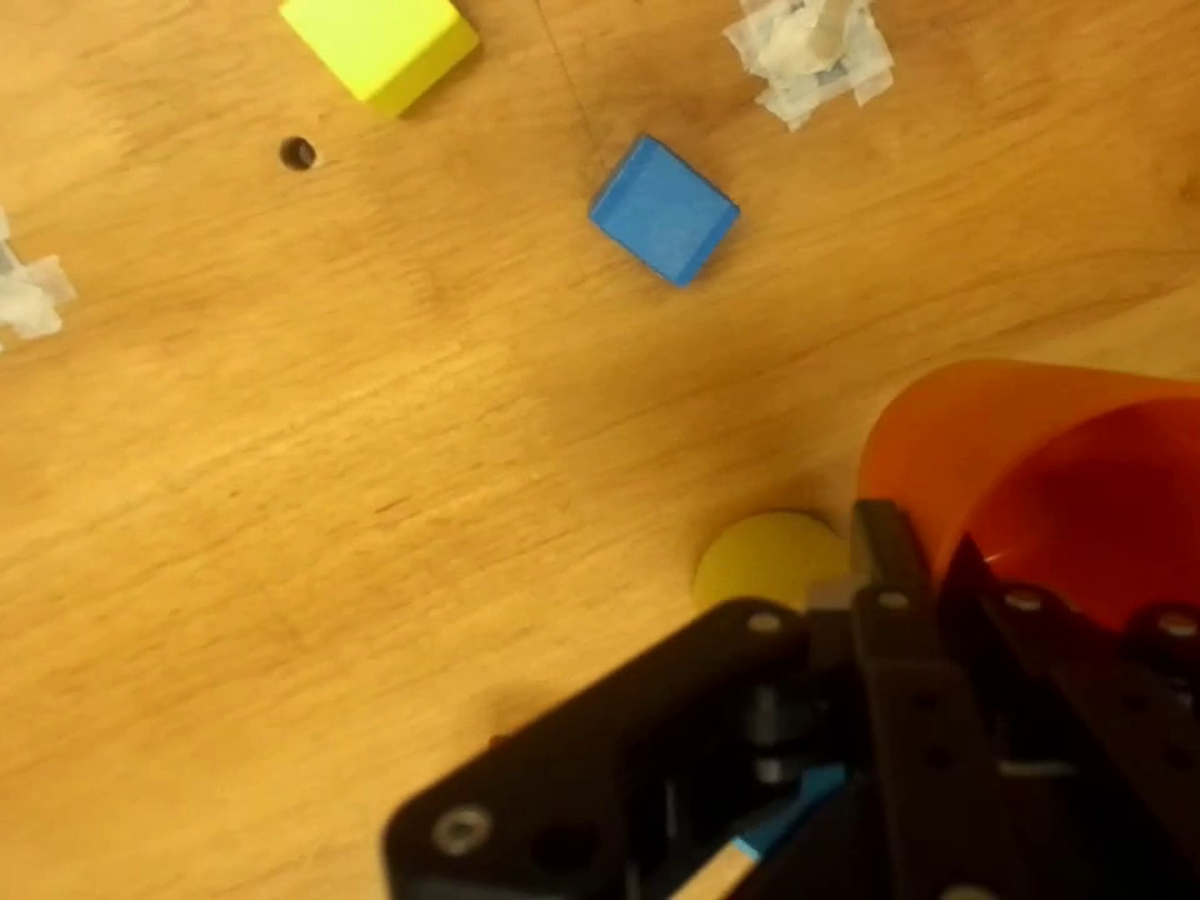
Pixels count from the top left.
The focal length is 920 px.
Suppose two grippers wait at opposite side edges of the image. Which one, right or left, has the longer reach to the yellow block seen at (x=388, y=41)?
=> Right
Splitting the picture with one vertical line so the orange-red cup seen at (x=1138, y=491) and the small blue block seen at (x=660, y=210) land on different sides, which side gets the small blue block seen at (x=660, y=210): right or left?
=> Left
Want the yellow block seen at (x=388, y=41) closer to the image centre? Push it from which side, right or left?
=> Left
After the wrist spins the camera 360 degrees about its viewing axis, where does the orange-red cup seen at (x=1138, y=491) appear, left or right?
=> Right
